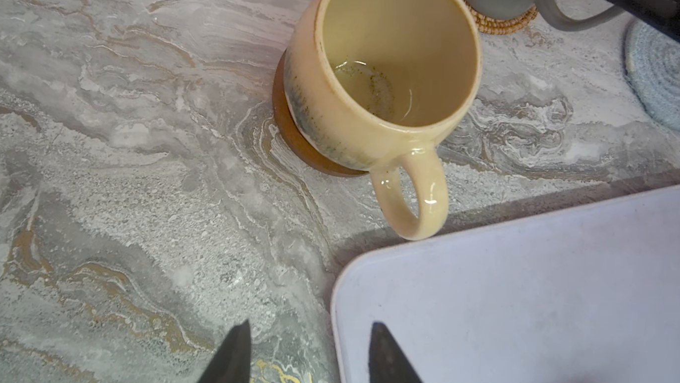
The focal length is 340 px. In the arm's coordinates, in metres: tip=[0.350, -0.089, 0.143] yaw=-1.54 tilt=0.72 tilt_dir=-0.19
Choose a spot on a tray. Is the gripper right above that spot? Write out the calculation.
Tray: pixel (561, 322)
Where the gripper would land: (274, 278)
Error right in the image ≈ 0.212 m
Error up in the image ≈ -0.034 m
Image right, in the arm's axes = (cos(yaw), sin(yaw)) = (cos(-1.54), sin(-1.54)) = (0.031, -1.000)
Image up, in the arm's axes = (-sin(yaw), cos(yaw)) = (1.000, 0.031)
Move = error right × image right + error up × image up = 0.212 × (0.031, -1.000) + (-0.034) × (1.000, 0.031) = (-0.027, -0.213) m
Goal = tip + move = (0.350, -0.089) + (-0.027, -0.213) = (0.323, -0.302) m
Length of the move = √((-0.027)² + (-0.213)²) = 0.215 m
Lined up (within 0.02 m)? 0.215 ≥ 0.02, so no
